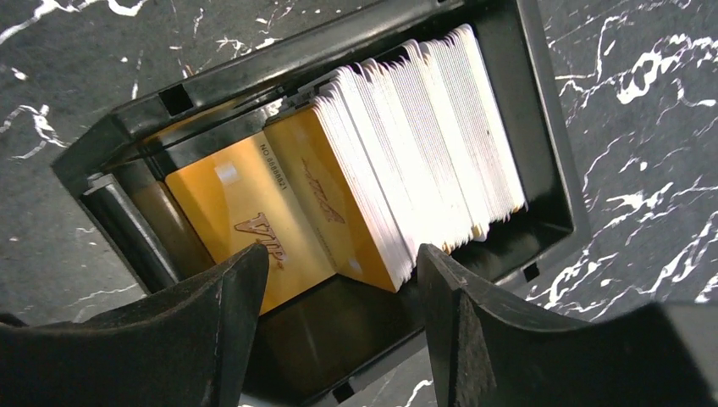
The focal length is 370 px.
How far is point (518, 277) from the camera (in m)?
0.150
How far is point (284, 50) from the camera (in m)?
0.108
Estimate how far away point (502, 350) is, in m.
0.064
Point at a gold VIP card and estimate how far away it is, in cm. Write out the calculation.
Position in the image: (233, 192)
Edge pixels: (212, 154), (290, 298)
Apparent size = √((290 - 212)² + (298 - 154)²) = 164 px
Real size ≈ 8.4 cm
Distance from the camera = focal length · real size / apparent size = 370 · 8.4 / 164 = 19.0 cm
